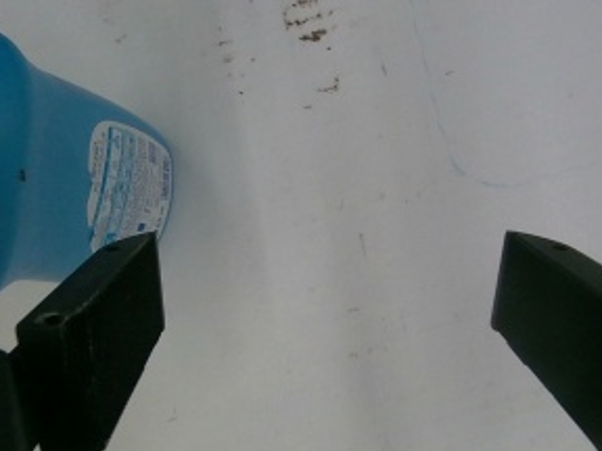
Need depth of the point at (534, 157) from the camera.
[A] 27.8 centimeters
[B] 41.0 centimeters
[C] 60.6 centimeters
A

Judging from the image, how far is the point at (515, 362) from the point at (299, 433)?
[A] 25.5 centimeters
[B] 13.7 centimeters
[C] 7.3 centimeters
B

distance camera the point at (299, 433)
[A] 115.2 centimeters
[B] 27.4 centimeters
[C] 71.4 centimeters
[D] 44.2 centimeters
B

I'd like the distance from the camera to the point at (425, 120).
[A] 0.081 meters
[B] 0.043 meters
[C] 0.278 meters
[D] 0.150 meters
C

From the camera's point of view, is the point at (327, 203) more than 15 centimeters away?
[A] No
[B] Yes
B

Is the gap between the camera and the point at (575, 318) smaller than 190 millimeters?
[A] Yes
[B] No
A

